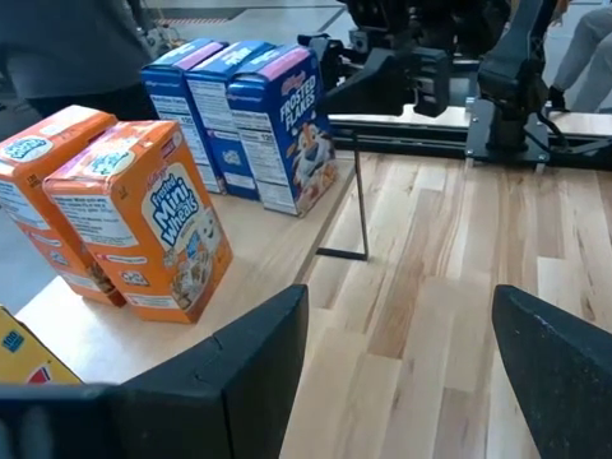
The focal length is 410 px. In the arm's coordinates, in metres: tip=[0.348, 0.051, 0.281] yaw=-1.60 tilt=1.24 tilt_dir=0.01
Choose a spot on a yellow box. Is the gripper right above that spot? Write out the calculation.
Yellow box: at (4, 357)
Spot straight below the gripper: below the picture
Gap right in the picture ~ -0.152 m
Gap up in the picture ~ 0.016 m
Picture right, in the arm's axes = (cos(yaw), sin(yaw)) = (cos(-1.60), sin(-1.60)) = (-0.029, -1.000)
Picture up, in the arm's axes = (-sin(yaw), cos(yaw)) = (1.000, -0.029)
Move = gap right * picture right + gap up * picture up = -0.152 * (-0.029, -1.000) + 0.016 * (1.000, -0.029) = (0.020, 0.152) m
Target = tip + move = (0.348, 0.051) + (0.020, 0.152) = (0.368, 0.203) m
Distance to move = sqrt(0.020**2 + 0.152**2) = 0.153 m
Lined up (within 0.02 m)? 0.153 >= 0.02, so no
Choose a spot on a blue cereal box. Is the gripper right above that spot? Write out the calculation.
Blue cereal box: at (277, 88)
Spot straight below the gripper: below the picture
Gap right in the picture ~ -0.079 m
Gap up in the picture ~ 0.223 m
Picture right, in the arm's axes = (cos(yaw), sin(yaw)) = (cos(-1.60), sin(-1.60)) = (-0.029, -1.000)
Picture up, in the arm's axes = (-sin(yaw), cos(yaw)) = (1.000, -0.029)
Move = gap right * picture right + gap up * picture up = -0.079 * (-0.029, -1.000) + 0.223 * (1.000, -0.029) = (0.225, 0.073) m
Target = tip + move = (0.348, 0.051) + (0.225, 0.073) = (0.573, 0.124) m
Distance to move = sqrt(0.225**2 + 0.073**2) = 0.237 m
Lined up (within 0.02 m)? 0.237 >= 0.02, so no
